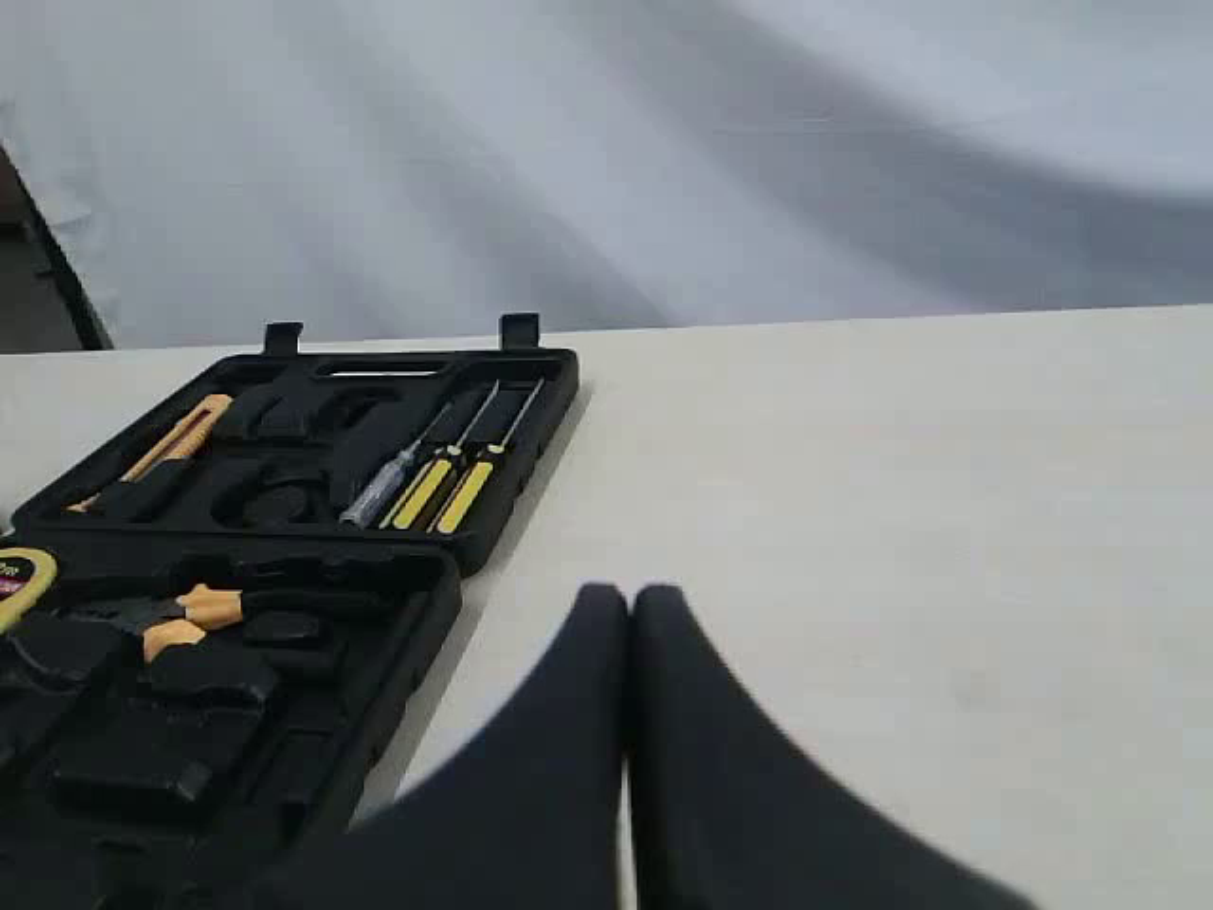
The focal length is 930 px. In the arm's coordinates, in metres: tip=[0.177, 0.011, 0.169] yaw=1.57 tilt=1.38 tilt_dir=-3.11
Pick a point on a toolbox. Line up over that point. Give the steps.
Toolbox: pixel (408, 655)
Spot straight below the gripper: below the picture
Error right in the picture ≈ -0.103 m
Error up in the picture ≈ 0.181 m
Picture right, in the arm's axes = (cos(yaw), sin(yaw)) = (cos(1.57), sin(1.57)) = (0.001, 1.000)
Picture up, in the arm's axes = (-sin(yaw), cos(yaw)) = (-1.000, 0.001)
Move = error right × picture right + error up × picture up = -0.103 × (0.001, 1.000) + 0.181 × (-1.000, 0.001) = (-0.181, -0.103) m
Goal = tip + move = (0.177, 0.011) + (-0.181, -0.103) = (-0.004, -0.092) m
Length of the move = √((-0.181)² + (-0.103)²) = 0.208 m
Lined up to begin with (within 0.02 m)? 0.208 ≥ 0.02, so no
